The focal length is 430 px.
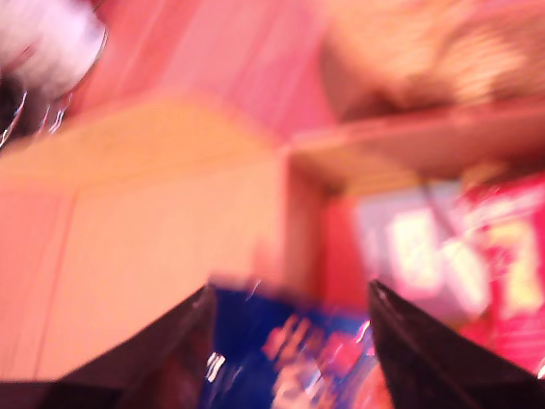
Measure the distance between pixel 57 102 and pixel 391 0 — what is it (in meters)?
0.375

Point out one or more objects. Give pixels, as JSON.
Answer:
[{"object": "red bag", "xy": [509, 254]}]

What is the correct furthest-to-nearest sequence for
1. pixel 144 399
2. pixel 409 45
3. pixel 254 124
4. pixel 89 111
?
1. pixel 89 111
2. pixel 254 124
3. pixel 409 45
4. pixel 144 399

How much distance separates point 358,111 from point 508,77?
0.376 feet

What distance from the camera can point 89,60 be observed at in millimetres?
451

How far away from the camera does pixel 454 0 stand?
17.2 centimetres

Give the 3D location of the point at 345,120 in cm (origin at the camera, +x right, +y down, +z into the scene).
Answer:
(5.1, -5.9, 30.7)

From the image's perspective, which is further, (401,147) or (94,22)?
(94,22)

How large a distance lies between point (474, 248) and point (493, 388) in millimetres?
189

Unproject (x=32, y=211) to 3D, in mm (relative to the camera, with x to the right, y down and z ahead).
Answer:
(-192, 5, 351)

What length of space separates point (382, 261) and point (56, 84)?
0.384 m

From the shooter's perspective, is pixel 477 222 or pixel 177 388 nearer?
pixel 177 388

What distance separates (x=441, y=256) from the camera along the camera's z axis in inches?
9.80

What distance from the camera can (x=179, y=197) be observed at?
0.275m

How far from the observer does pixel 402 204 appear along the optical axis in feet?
0.883

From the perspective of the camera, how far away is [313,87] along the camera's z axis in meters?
0.328

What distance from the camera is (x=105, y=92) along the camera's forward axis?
1.434ft

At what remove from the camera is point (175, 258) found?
0.864 feet
